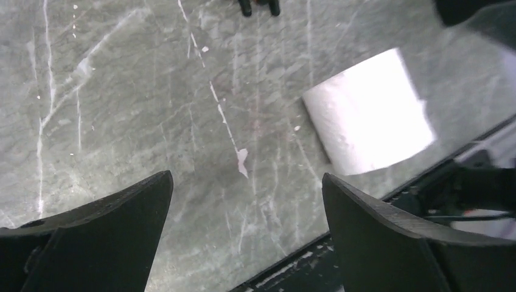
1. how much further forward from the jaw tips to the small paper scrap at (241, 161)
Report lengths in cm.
around 9.5 cm
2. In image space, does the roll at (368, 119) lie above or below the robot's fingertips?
above
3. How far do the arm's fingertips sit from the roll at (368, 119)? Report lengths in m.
around 0.155 m
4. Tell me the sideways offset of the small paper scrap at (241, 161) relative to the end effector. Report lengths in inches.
left by 0.5 in
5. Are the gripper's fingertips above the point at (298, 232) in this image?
yes
